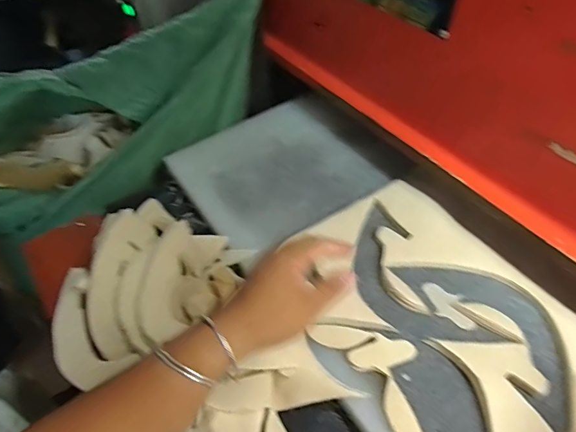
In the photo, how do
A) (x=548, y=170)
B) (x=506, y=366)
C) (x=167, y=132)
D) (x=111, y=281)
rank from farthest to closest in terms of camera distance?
(x=167, y=132) > (x=548, y=170) > (x=111, y=281) > (x=506, y=366)

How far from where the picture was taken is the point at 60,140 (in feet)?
2.79

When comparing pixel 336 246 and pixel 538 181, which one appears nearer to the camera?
pixel 336 246

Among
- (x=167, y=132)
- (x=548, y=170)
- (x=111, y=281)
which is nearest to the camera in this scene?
(x=111, y=281)

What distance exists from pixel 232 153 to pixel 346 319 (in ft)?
1.15

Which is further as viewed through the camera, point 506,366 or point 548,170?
point 548,170

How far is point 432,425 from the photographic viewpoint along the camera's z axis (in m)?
0.43

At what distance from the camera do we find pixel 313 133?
70.9 cm

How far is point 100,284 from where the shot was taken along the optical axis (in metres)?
0.51

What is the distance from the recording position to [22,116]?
2.412 ft

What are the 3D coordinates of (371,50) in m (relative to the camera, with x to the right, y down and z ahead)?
(0.131, -0.258, 0.659)

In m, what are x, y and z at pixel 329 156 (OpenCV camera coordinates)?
(0.067, -0.096, 0.683)

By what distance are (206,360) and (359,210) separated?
34.6cm

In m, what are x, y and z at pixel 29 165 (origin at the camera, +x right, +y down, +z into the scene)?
(-0.499, -0.098, 0.805)

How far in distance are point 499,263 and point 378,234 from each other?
0.15 m

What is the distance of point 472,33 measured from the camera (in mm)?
580

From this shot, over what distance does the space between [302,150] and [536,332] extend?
16.28 inches

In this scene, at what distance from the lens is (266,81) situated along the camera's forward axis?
29.16 inches

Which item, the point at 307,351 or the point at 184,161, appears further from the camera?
the point at 184,161

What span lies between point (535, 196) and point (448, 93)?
8.17 inches

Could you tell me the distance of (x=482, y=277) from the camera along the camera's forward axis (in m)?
0.52

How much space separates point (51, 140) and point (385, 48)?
0.67 m

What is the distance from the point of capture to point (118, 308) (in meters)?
0.49
